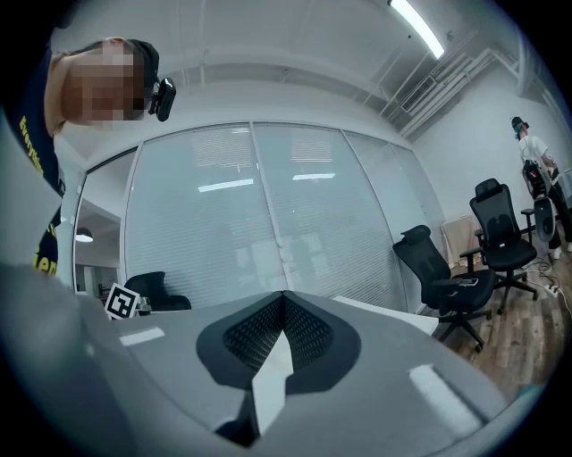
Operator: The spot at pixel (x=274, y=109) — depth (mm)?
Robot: approximately 1224 millimeters
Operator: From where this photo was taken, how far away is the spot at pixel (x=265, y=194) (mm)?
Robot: approximately 923 millimeters
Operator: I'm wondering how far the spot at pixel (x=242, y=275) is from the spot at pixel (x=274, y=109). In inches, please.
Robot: approximately 65.9 inches
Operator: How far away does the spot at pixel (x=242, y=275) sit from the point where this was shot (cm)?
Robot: approximately 76.4 centimeters
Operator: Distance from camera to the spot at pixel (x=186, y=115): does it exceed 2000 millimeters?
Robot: no
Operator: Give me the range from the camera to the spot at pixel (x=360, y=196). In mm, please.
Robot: approximately 1132 millimeters
